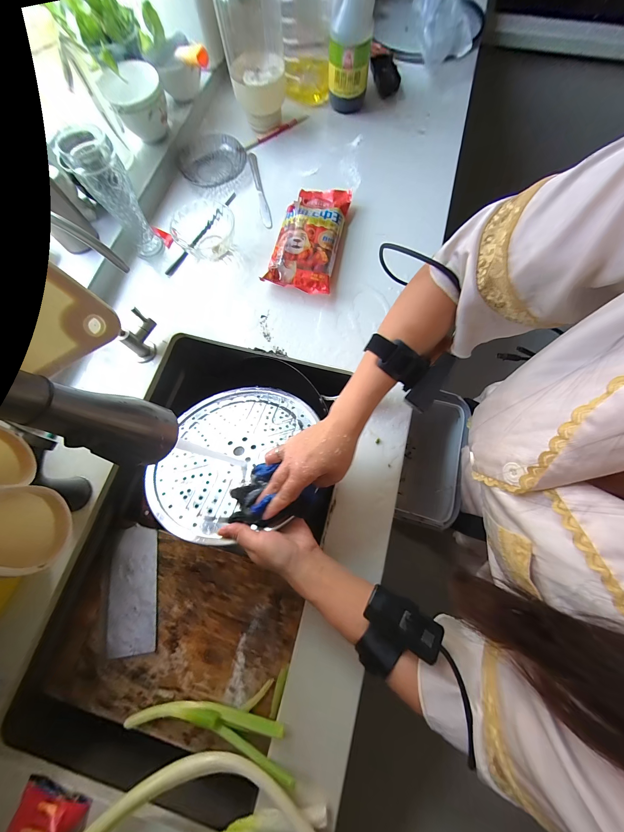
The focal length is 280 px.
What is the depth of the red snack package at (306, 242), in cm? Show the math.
Edge pixels: (333, 189), (308, 294)
Real size ≈ 20.7 cm
Size in the image = √((333 − 308)² + (294 − 189)²) = 108 px
Depth = focal length × real size / size in the image = 280 × 20.7 / 108 = 53.7 cm
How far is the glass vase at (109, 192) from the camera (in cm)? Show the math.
Edge pixels: (59, 131), (163, 250)
Real size ≈ 27.3 cm
Size in the image = √((163 − 59)² + (250 − 131)²) = 158 px
Depth = focal length × real size / size in the image = 280 × 27.3 / 158 = 48.4 cm
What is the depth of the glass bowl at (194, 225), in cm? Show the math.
Edge pixels: (170, 228), (233, 228)
Real size ≈ 12.2 cm
Size in the image = 233 − 170 = 63 px
Depth = focal length × real size / size in the image = 280 × 12.2 / 63 = 54.2 cm
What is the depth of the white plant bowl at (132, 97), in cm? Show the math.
Edge pixels: (105, 69), (158, 142)
Real size ≈ 17.6 cm
Size in the image = √((158 − 105)² + (142 − 69)²) = 90 px
Depth = focal length × real size / size in the image = 280 × 17.6 / 90 = 54.8 cm
